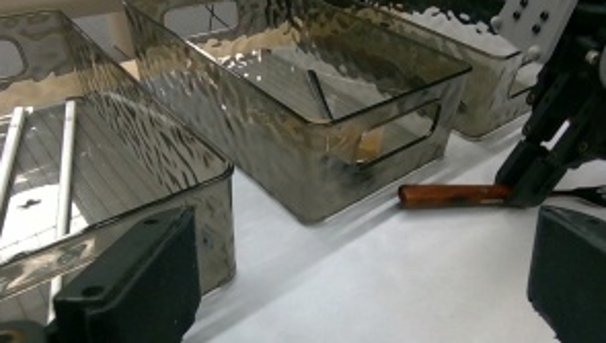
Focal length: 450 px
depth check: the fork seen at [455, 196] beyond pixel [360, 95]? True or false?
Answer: false
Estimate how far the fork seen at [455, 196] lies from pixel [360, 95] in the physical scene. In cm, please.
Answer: Just about 16 cm.
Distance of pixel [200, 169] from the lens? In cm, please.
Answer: Its depth is about 24 cm.
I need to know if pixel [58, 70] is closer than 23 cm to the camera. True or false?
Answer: false
